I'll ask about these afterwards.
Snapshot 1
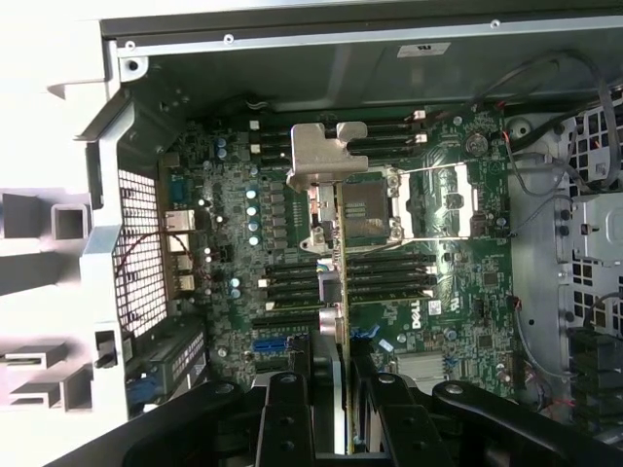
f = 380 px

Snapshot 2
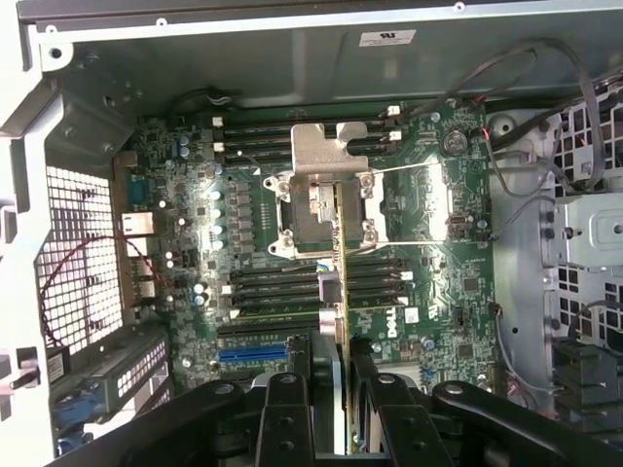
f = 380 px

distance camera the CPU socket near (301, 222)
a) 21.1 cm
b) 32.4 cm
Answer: b
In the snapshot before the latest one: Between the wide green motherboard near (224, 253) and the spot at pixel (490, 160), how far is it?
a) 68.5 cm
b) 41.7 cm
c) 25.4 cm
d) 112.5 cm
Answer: c
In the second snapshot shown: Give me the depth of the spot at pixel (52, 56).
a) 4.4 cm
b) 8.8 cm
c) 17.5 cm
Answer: c
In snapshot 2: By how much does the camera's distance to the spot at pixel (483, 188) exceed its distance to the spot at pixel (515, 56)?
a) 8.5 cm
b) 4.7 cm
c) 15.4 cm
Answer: a
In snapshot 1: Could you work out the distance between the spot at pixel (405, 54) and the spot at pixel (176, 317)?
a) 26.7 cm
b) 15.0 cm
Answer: a
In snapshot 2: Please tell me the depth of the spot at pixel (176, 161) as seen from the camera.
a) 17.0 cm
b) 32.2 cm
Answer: b
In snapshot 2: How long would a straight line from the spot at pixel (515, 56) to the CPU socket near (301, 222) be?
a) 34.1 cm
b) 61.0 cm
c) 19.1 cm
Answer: c
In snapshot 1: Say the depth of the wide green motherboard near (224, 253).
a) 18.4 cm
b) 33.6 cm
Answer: b
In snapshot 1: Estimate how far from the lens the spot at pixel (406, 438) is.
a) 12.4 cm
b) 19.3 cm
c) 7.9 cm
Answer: c
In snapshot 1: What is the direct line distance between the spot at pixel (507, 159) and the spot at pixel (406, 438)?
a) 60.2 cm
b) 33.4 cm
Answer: b
